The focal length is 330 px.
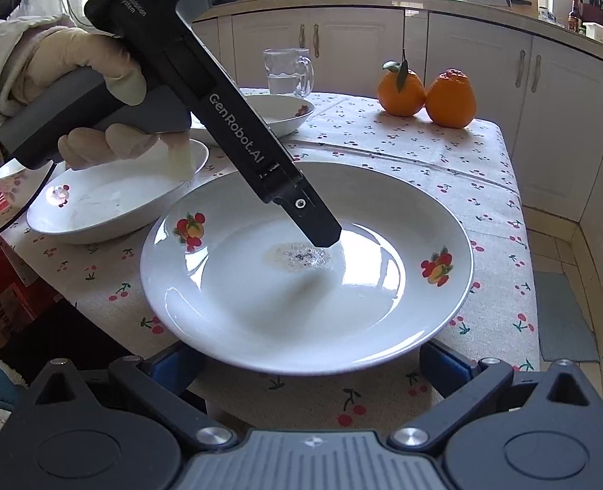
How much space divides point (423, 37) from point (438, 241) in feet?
3.741

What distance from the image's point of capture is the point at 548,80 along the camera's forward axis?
0.827 meters

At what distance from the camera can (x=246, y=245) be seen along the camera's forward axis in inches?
8.41

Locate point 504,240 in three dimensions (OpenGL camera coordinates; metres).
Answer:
(0.155, 0.005, -0.223)

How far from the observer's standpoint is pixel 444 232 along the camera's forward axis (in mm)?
185

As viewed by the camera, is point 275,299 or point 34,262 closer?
point 275,299

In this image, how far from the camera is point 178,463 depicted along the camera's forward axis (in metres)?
0.045

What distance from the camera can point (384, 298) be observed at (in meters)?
0.171

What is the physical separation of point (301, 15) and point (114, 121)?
50.40 inches

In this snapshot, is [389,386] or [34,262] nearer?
[389,386]

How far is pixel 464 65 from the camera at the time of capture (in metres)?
0.965

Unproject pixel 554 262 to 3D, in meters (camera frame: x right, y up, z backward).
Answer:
(0.953, -0.053, -0.995)

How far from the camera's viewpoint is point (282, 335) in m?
0.148

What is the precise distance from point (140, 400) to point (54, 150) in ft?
0.559

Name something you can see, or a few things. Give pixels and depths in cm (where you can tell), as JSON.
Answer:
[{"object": "small white bowl", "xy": [8, 174]}, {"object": "black bar", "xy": [252, 152], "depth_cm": 14.1}]

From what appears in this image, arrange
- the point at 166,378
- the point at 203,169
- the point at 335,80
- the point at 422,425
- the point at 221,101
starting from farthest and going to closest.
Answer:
the point at 335,80 → the point at 203,169 → the point at 221,101 → the point at 166,378 → the point at 422,425

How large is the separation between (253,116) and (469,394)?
12.8 cm

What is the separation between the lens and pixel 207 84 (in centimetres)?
12.7
